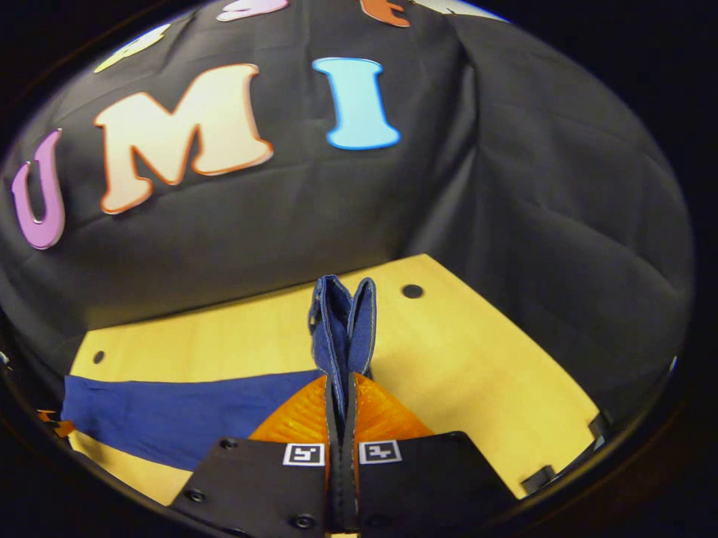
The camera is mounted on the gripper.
Q: Between the spot at [477, 239] and the spot at [213, 184], which is nearer the lens? Answer in a sentence.
A: The spot at [213, 184] is closest.
Q: Depth order question: does the spot at [518, 196] come after the spot at [277, 220] going away from the camera?
A: Yes
Q: Need to know if the spot at [357, 96] is further from the camera than the spot at [501, 188].
A: No
Q: Along the viewing direction, how far away is the spot at [259, 256]? Tell me briefly.
A: 441 millimeters.
Q: distance between the spot at [501, 188] and the spot at [277, 220]? Answer in a sentence.
A: That's roughly 545 millimeters.
